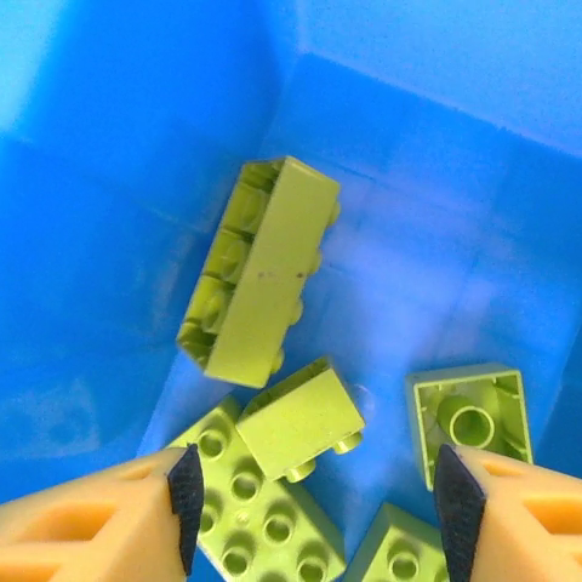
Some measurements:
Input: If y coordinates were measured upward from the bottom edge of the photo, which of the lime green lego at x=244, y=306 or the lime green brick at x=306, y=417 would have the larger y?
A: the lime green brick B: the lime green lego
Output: B
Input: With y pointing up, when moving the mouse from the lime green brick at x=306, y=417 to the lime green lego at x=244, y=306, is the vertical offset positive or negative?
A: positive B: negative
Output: A
